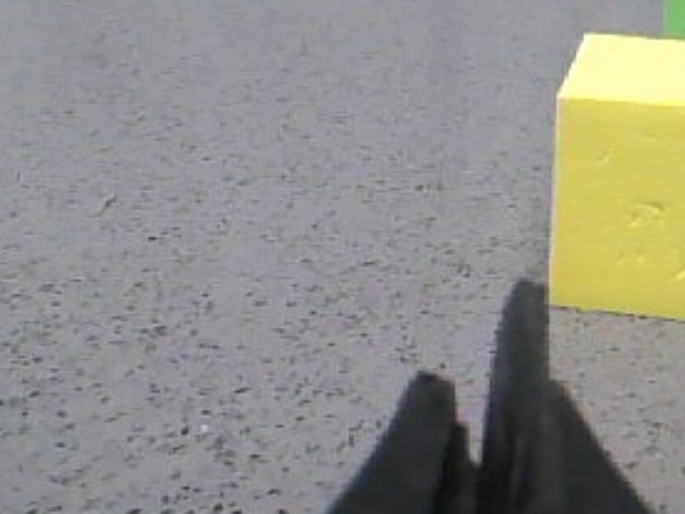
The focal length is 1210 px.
Between the point at (560, 428) and the point at (211, 292), the more distant from the lens is the point at (211, 292).
Between the point at (347, 433) and the point at (579, 292), the distance is 8.3 cm.
The point at (364, 342) is at a depth of 31.8 cm.
The segment joining the point at (364, 342) and the point at (102, 490) has a length of 7.9 cm.
Along the camera's viewing axis, the point at (102, 490) is 26.8 cm out.
In terms of distance to the camera, between the point at (347, 433) and the point at (579, 292) the larger belongs to the point at (579, 292).
The distance from the point at (211, 292) to the point at (38, 369) is 5.3 cm.
By my estimate, the point at (38, 369) is 31.3 cm from the camera.
